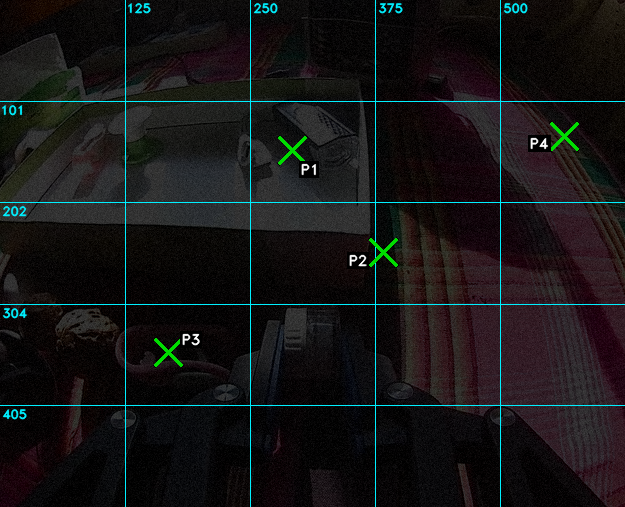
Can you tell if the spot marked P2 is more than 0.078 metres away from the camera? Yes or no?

yes

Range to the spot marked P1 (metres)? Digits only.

0.21

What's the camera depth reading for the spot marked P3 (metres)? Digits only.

0.12

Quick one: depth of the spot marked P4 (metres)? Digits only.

0.23

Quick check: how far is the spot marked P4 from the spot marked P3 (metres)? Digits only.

0.34

